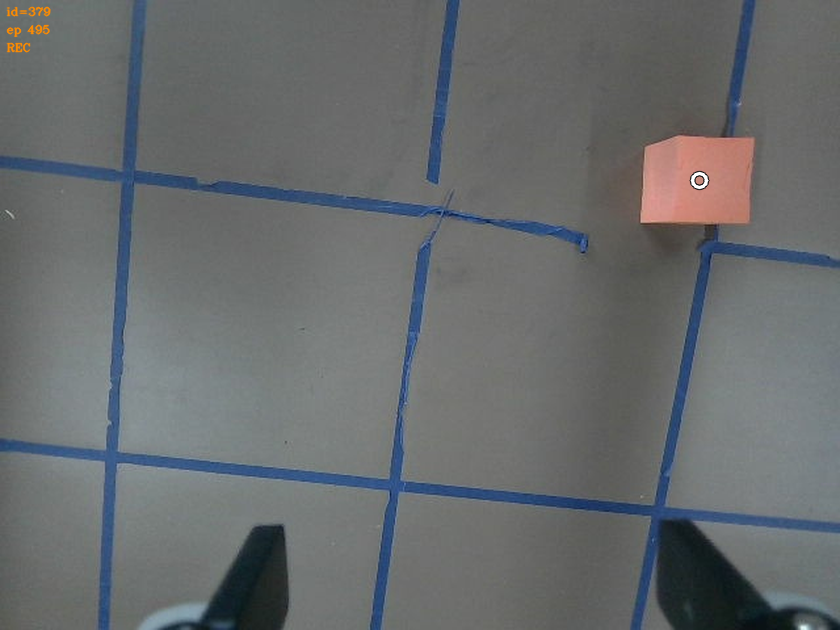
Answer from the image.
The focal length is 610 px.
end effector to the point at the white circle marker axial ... 30.0 centimeters
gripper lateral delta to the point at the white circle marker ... Right: 18.7 centimeters
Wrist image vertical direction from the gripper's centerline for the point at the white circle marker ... Up
